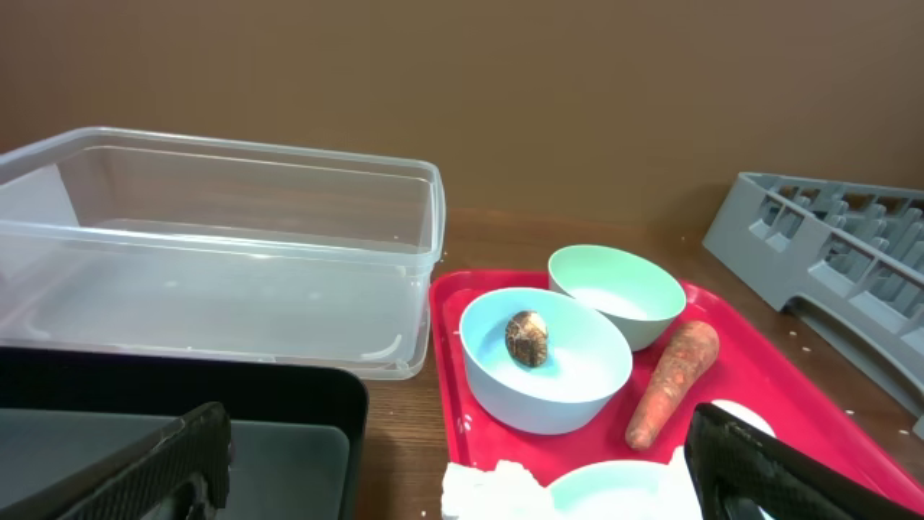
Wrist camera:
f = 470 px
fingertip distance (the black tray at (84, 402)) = 29 centimetres
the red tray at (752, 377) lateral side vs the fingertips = right
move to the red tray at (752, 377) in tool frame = right 24 centimetres, down 19 centimetres, forward 24 centimetres
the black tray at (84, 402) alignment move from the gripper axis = left 22 centimetres, down 12 centimetres
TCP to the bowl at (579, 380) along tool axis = 20 centimetres
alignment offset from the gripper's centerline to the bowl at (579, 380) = right 9 centimetres, down 16 centimetres
